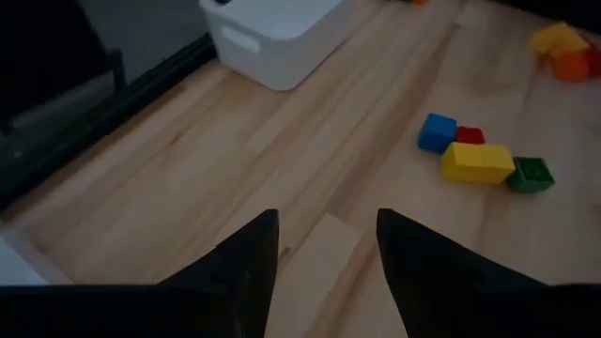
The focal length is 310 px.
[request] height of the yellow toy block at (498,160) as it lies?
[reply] 3.1 centimetres
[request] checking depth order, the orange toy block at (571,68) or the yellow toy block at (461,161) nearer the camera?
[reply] The yellow toy block
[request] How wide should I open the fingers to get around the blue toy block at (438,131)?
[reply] 3.5 centimetres
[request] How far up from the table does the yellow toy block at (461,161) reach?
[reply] 3.0 centimetres
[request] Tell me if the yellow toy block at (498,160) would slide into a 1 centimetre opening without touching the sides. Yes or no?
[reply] No
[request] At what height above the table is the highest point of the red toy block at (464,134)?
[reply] 2.2 centimetres
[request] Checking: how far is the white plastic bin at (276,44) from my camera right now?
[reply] 32.9 centimetres
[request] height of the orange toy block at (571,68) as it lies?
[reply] 2.3 centimetres
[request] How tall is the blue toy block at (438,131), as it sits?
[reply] 3.0 centimetres
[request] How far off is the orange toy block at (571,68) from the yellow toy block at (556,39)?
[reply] 5.9 centimetres
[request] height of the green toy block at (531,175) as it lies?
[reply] 2.4 centimetres
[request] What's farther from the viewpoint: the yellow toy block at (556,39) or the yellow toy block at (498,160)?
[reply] The yellow toy block at (556,39)
